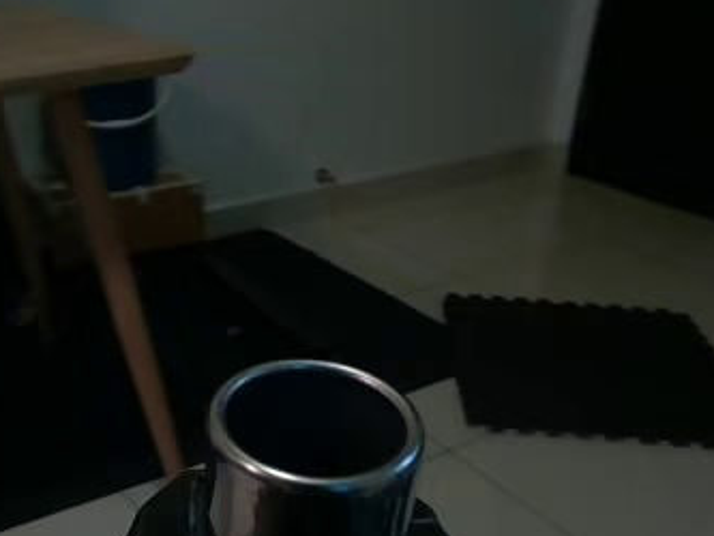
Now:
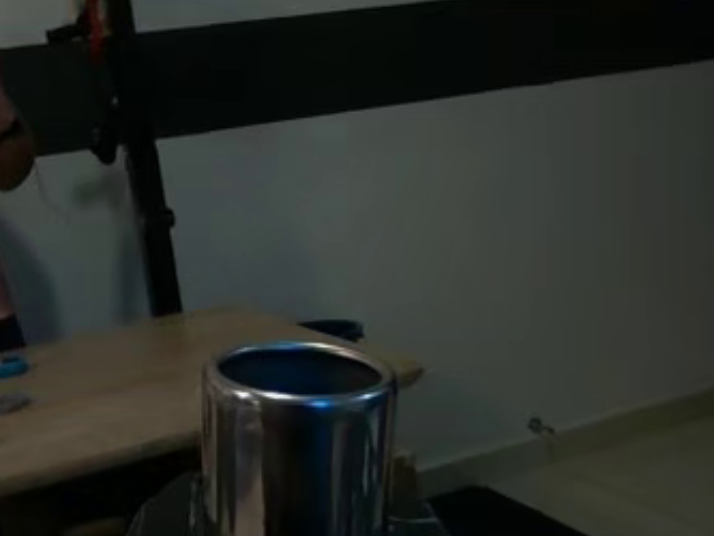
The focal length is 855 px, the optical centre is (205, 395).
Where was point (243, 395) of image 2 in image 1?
moved
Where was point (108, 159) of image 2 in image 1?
out of view
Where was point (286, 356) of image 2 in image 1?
on the gripper
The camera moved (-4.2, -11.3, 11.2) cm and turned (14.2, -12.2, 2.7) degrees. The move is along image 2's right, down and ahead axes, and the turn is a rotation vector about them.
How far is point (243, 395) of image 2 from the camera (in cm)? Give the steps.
In image 1: it moved, so can't triangulate
Depth ≈ 7.4 cm
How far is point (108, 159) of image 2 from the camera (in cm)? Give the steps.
In image 1: out of view, so can't triangulate
Depth ≈ 137.6 cm
